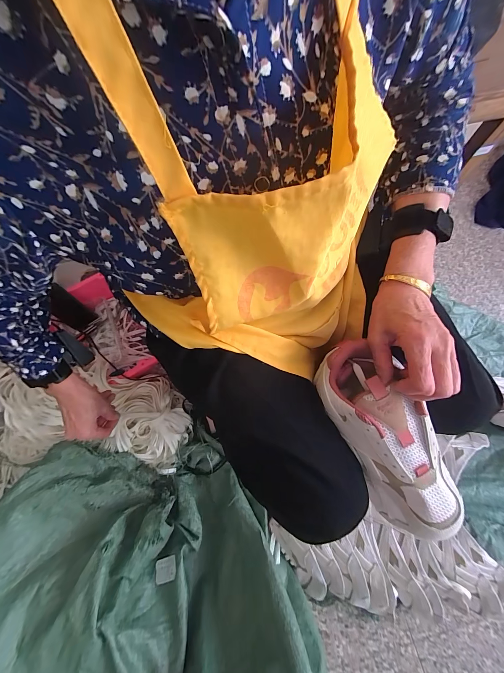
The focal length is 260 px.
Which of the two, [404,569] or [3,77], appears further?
[404,569]

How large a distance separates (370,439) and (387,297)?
0.512ft

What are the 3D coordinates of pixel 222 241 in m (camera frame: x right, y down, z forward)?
(-0.022, -0.069, 0.193)

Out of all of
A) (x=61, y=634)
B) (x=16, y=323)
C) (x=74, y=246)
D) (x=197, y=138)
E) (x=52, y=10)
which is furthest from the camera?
(x=61, y=634)

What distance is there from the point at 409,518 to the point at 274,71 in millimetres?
424

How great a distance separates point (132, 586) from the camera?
1.748ft

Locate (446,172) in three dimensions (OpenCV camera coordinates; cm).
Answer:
(20.5, -17.2, 27.9)

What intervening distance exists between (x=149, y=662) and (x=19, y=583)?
279 mm

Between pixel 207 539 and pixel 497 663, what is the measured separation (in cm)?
69.5

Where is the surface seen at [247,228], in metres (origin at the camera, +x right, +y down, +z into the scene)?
(-0.003, -0.073, 0.178)

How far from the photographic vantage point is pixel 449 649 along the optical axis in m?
0.59

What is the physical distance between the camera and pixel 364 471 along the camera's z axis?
318mm

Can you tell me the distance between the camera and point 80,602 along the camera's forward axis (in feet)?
1.55

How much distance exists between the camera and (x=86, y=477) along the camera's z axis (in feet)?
1.89

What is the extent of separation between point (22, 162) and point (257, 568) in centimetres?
71.7

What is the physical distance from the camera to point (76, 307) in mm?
684

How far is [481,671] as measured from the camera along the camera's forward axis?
58.0cm

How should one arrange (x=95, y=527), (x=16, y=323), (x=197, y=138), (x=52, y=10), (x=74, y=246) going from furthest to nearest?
(x=95, y=527) → (x=16, y=323) → (x=74, y=246) → (x=197, y=138) → (x=52, y=10)

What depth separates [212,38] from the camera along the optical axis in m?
0.13

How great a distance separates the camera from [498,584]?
0.54 meters

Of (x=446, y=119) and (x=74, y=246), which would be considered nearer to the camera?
(x=74, y=246)

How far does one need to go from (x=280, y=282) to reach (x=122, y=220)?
132 mm
